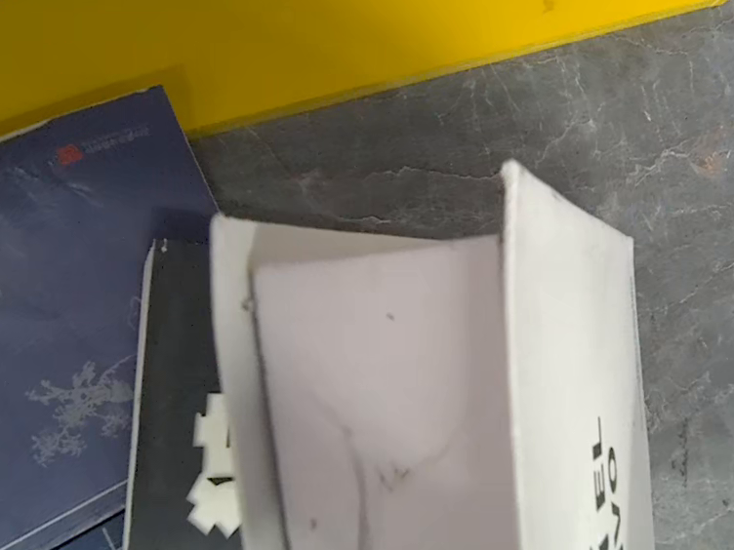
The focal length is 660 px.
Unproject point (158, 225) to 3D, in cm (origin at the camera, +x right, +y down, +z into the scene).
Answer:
(-7.5, -1.7, 27.8)

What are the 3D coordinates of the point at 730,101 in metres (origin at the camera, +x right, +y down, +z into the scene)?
(0.220, -0.099, 0.364)

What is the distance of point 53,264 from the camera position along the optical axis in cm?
26.9

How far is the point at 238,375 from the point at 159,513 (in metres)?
0.164

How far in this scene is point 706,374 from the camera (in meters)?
0.339

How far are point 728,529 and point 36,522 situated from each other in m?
0.327

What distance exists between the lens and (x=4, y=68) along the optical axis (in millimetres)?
281

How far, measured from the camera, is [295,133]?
1.021 ft

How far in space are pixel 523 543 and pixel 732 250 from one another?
33.2 centimetres

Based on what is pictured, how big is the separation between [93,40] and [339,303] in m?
0.230

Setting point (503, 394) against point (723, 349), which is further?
point (723, 349)

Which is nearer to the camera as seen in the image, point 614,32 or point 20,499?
point 20,499

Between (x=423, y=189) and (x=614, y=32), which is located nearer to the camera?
(x=423, y=189)

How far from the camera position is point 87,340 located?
0.273 meters

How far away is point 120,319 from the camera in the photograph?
27.6cm

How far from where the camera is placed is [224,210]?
0.301 metres

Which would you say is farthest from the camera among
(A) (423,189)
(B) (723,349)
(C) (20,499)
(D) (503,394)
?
(B) (723,349)

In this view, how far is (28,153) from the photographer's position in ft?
0.864

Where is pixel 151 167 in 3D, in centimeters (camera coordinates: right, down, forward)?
(-7.6, -3.7, 27.6)

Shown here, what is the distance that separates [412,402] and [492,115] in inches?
10.29

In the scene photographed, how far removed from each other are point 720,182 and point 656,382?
121mm

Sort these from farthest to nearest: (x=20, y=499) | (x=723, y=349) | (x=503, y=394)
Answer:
(x=723, y=349), (x=20, y=499), (x=503, y=394)

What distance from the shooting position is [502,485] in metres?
0.088
